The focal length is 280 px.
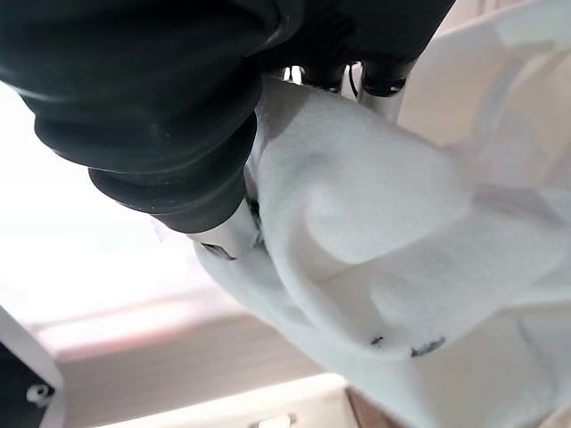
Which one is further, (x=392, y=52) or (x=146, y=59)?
(x=392, y=52)

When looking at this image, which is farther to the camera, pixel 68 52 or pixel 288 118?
pixel 288 118

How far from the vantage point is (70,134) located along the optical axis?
5.1 centimetres

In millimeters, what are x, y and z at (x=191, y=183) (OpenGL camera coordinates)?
(-18, 9, -61)

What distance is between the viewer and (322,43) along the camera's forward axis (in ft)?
0.236

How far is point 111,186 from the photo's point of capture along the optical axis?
2.43 inches

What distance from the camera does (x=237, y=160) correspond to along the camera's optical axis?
2.64 inches

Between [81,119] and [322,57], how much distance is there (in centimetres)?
6.1

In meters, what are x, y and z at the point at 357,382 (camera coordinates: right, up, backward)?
(0.035, -0.065, -0.117)

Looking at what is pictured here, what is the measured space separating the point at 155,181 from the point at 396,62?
7.3 centimetres

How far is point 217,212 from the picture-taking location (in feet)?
0.231

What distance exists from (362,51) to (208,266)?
0.086 m

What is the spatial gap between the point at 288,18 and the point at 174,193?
40mm

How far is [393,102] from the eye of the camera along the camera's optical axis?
0.094 m

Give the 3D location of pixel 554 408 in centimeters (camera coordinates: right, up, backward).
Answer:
(10.6, -6.9, -10.3)

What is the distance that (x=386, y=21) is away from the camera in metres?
0.065

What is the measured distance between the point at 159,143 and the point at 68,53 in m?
0.017

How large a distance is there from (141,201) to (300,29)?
0.179ft

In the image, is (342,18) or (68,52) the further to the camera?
(342,18)

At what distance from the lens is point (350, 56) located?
0.251 feet

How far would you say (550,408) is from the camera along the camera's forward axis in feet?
0.334
